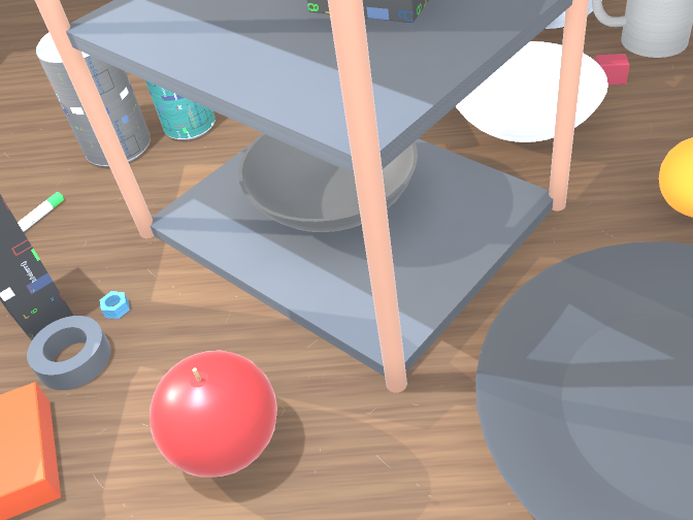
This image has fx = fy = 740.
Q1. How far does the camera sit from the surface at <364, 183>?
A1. The camera is separated from the surface at <364, 183> by 37.7 cm.

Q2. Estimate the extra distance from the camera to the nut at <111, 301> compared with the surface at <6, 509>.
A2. Behind the surface at <6, 509>, at a greater camera distance, sits the nut at <111, 301>, by 12.5 cm.

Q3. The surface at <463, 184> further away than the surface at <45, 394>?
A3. yep

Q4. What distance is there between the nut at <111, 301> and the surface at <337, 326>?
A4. From the nut at <111, 301> to the surface at <337, 326> it is 19.0 cm.

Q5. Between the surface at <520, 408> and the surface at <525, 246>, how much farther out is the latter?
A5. From the camera, the surface at <525, 246> is more distant than the surface at <520, 408> by 11.7 cm.

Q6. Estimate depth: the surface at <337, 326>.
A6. The surface at <337, 326> is at a depth of 54.1 cm.

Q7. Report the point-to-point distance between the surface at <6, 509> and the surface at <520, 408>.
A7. The real-world distance between the surface at <6, 509> and the surface at <520, 408> is approximately 33.0 cm.

